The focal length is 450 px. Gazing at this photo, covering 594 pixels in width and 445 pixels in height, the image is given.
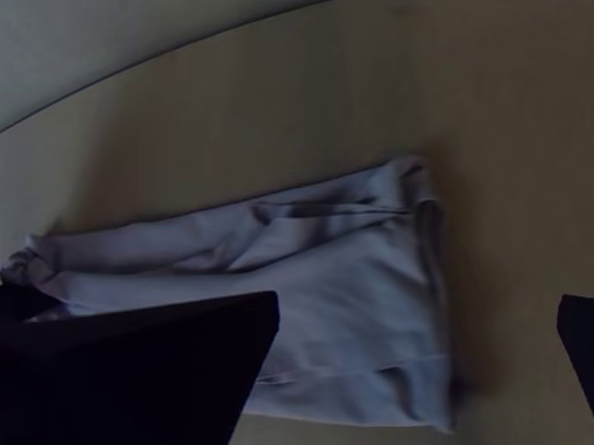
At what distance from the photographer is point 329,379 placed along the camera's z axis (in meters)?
0.359

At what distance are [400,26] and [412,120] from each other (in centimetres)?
10.9

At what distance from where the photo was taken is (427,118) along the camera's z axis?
0.374m

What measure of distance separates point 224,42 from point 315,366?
366mm

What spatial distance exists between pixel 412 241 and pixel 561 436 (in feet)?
0.663

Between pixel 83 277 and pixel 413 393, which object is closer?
pixel 413 393

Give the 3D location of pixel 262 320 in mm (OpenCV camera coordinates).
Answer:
(-9, 22, 102)

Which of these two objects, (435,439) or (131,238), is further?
(131,238)

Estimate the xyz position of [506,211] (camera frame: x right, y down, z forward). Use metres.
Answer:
(0.168, -0.008, 0.332)

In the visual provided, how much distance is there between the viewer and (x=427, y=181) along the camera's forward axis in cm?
35.4

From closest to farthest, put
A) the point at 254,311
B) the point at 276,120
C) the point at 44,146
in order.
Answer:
the point at 254,311 → the point at 276,120 → the point at 44,146

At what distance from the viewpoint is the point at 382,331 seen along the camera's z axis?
33.5cm

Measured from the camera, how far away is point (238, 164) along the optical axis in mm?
438

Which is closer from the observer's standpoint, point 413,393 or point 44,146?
point 413,393

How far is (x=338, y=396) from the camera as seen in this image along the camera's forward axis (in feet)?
1.159

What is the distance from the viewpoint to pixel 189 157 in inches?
18.34

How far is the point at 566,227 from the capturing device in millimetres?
309

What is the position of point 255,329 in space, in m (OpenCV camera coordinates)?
(-0.010, 0.024, 0.099)

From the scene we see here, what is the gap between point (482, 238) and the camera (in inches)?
13.20

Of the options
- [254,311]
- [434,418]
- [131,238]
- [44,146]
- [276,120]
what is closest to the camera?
[254,311]

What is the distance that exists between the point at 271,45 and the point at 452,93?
0.207 metres

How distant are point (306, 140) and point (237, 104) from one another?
3.79 inches

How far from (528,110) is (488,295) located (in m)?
0.166
